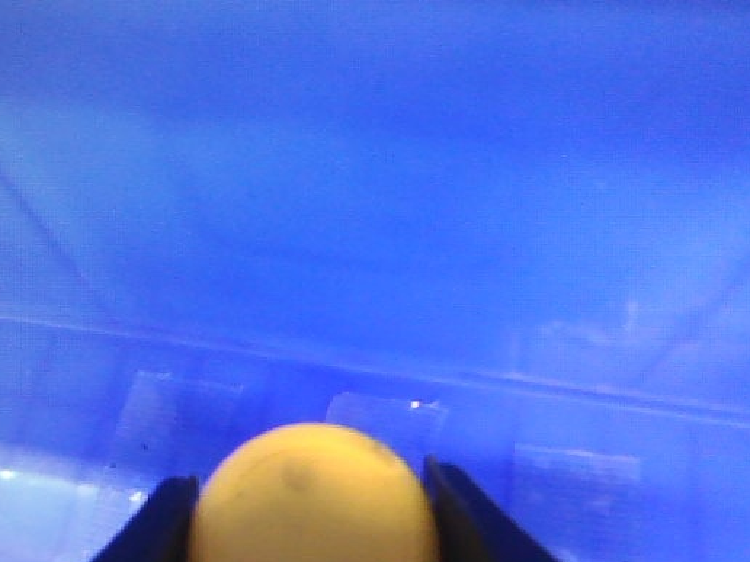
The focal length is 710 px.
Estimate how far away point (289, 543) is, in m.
0.094
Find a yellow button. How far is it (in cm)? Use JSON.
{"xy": [313, 538], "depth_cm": 9.5}
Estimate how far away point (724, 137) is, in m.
0.089
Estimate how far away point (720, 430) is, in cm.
16.5
